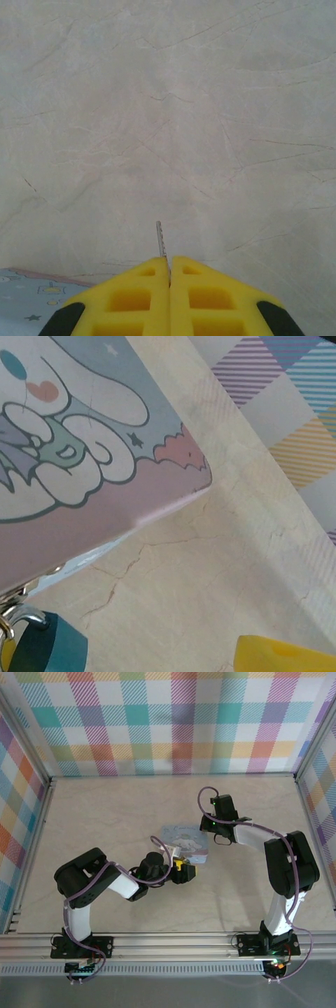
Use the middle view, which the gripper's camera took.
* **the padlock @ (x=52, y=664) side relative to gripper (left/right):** Left.
